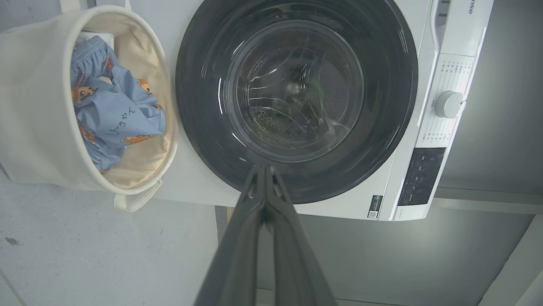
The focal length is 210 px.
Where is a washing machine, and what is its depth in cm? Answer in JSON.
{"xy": [323, 83], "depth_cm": 44.7}
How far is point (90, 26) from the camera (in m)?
0.321
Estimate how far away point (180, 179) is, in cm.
57.1
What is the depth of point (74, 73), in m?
0.292
